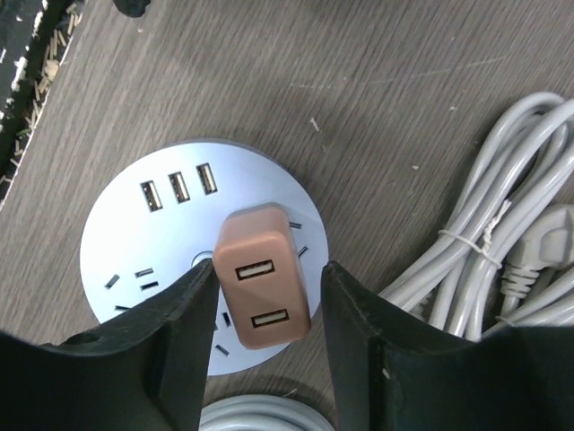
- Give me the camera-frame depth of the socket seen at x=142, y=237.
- 16.1 cm
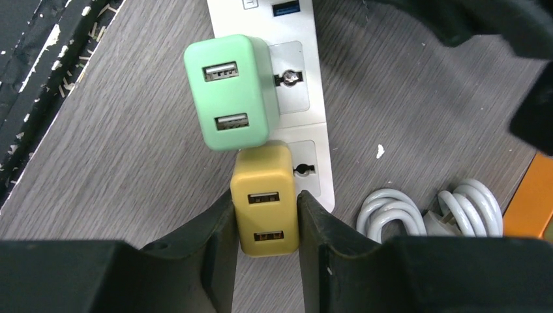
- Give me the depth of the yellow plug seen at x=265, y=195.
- 11.5 cm
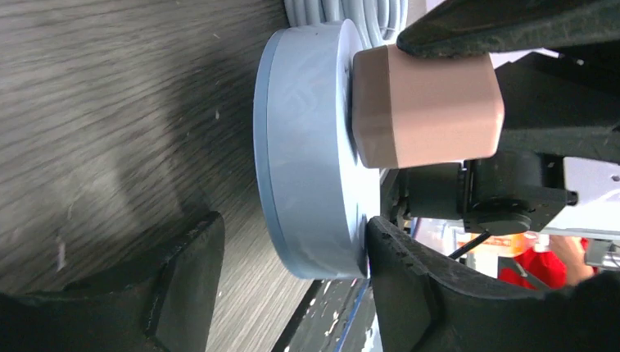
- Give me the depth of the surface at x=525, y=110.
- 13.1 cm
